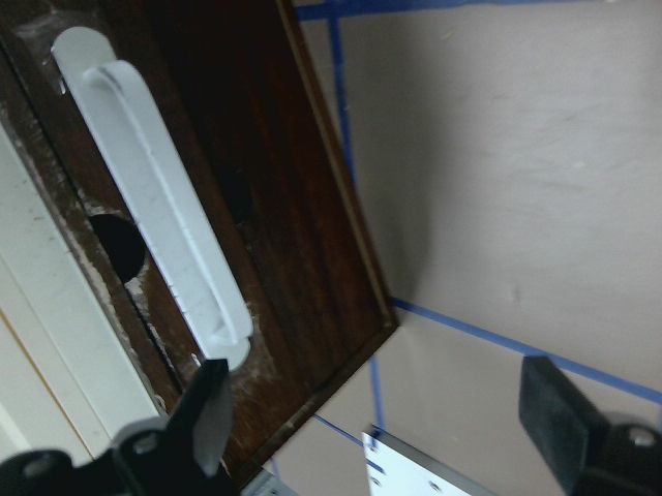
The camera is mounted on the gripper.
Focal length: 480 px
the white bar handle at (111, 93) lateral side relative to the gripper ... Left
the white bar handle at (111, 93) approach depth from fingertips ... 9 cm
